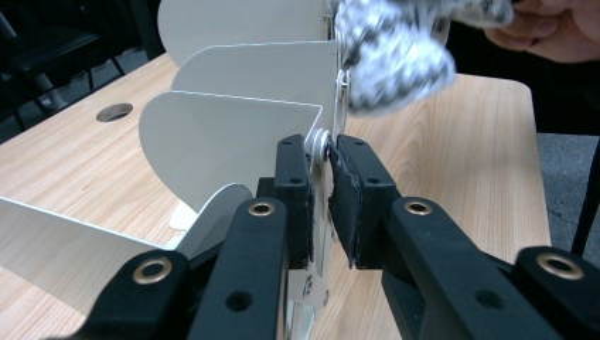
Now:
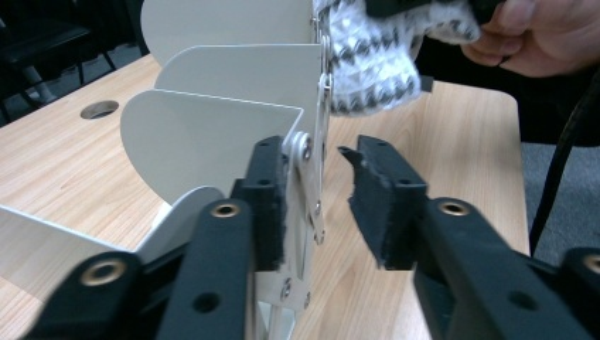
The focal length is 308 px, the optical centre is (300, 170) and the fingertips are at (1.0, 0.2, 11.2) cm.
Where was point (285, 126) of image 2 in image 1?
[305, 124]
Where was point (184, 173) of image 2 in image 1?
[203, 173]
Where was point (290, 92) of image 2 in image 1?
[307, 90]
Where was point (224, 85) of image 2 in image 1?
[241, 85]
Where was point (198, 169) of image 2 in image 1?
[217, 169]
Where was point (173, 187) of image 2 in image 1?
[191, 187]
